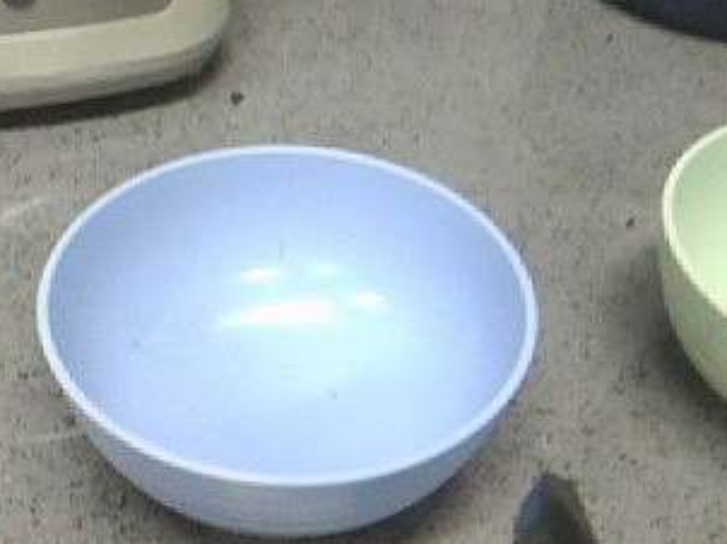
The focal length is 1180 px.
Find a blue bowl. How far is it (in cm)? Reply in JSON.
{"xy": [287, 333], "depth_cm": 37.1}
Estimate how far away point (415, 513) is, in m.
0.34
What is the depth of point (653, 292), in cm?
40.2
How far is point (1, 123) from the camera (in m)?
0.46
